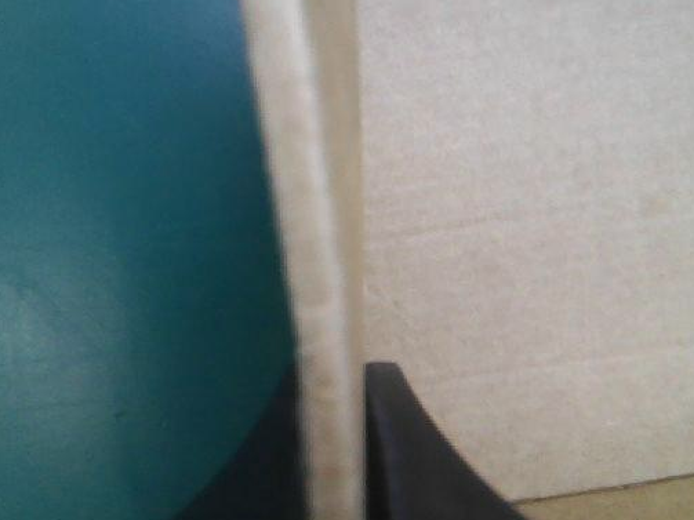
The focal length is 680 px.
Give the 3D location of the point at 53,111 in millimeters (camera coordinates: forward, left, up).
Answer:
(144, 62, 32)

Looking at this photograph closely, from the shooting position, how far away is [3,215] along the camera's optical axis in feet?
0.49

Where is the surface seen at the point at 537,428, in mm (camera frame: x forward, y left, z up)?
(166, -45, -40)

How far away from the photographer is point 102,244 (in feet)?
0.50

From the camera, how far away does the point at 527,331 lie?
0.521 feet

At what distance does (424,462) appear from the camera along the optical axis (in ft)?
0.28

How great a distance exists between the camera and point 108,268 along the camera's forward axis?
0.505 ft

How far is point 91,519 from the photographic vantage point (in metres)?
0.17

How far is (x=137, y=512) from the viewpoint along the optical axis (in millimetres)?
170

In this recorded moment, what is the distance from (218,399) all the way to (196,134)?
6.2 centimetres

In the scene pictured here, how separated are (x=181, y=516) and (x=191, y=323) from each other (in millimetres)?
87

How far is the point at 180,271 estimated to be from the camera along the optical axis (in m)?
0.15

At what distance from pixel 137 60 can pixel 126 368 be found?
7.0 cm

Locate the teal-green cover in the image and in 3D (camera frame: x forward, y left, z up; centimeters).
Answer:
(73, 210), at (15.0, 6.0, 1.1)

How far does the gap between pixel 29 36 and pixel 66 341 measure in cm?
6.7
